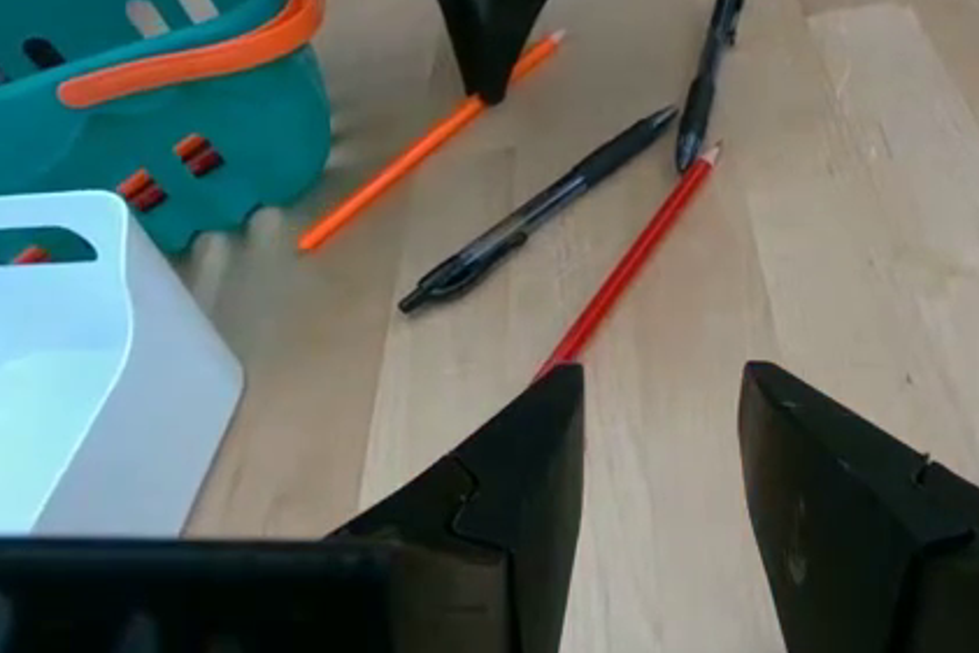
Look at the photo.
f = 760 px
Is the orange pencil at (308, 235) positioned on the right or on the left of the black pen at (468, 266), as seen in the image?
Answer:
left
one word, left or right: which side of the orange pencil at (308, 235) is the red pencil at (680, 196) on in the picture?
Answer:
right
